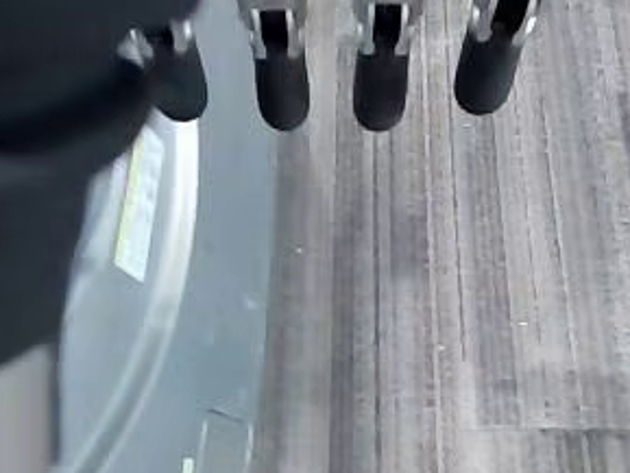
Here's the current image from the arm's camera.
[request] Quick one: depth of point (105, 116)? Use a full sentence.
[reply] From where the picture was taken, point (105, 116) is about 70 millimeters away.
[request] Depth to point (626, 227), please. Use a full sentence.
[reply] In this image, the depth of point (626, 227) is roughly 516 millimeters.
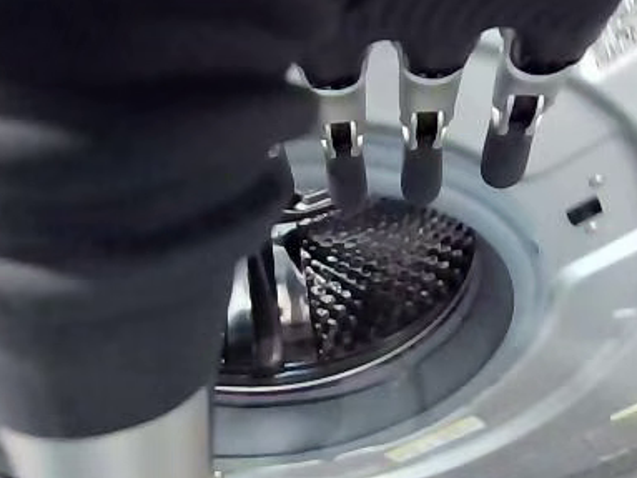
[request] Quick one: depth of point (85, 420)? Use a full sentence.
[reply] From where the picture was taken, point (85, 420) is about 62 millimeters away.
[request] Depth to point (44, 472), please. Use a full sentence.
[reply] In this image, the depth of point (44, 472) is roughly 64 millimeters.
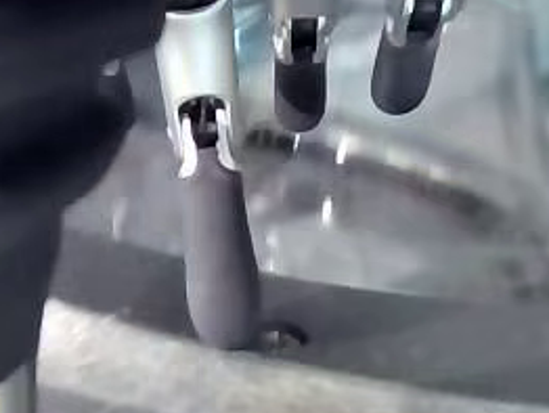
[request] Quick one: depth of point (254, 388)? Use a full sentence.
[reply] From where the picture was taken, point (254, 388) is about 167 millimeters away.
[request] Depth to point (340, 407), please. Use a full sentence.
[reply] In this image, the depth of point (340, 407) is roughly 167 millimeters.
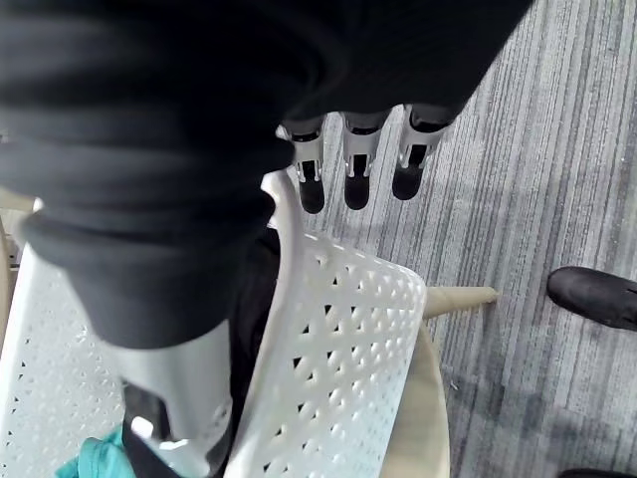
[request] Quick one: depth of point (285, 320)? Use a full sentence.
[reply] From where the picture was taken, point (285, 320) is about 99 millimeters away.
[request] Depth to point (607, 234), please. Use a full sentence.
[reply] In this image, the depth of point (607, 234) is roughly 426 millimeters.
